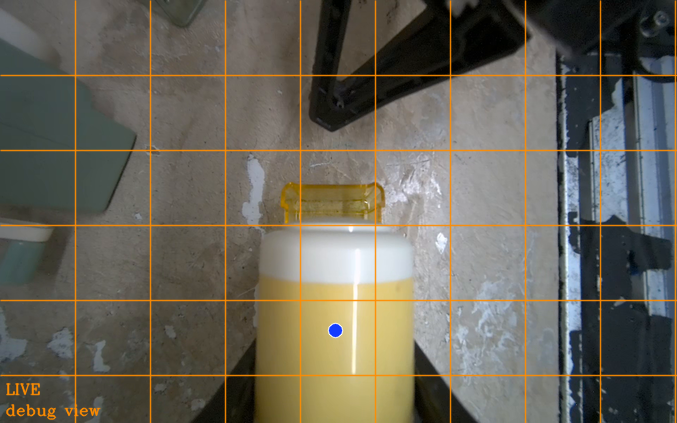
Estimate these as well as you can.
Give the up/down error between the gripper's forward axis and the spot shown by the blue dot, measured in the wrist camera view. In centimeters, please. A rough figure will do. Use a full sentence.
To line the gripper up with the spot shown by the blue dot in its own frame, it must move 3 centimetres up.
